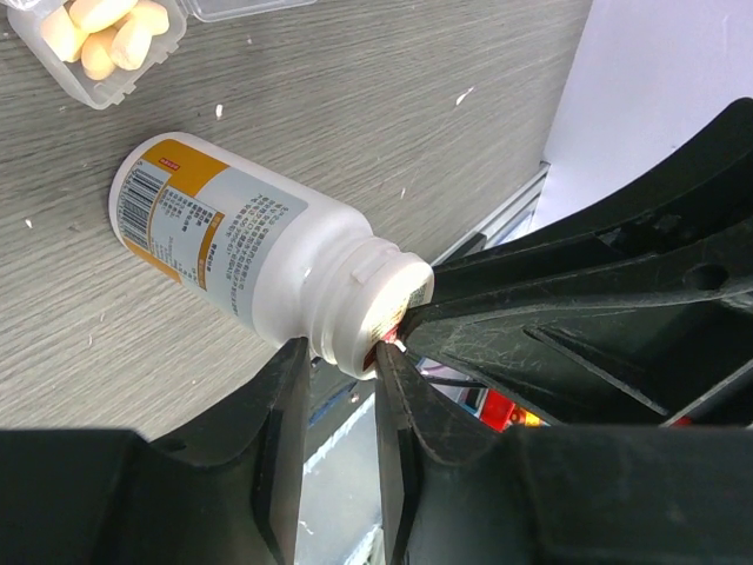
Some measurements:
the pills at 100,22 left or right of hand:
left
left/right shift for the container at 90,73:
6.8 centimetres to the left
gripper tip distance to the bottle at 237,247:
4.0 centimetres
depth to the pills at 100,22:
13.3 centimetres
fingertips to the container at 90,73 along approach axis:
5.2 centimetres
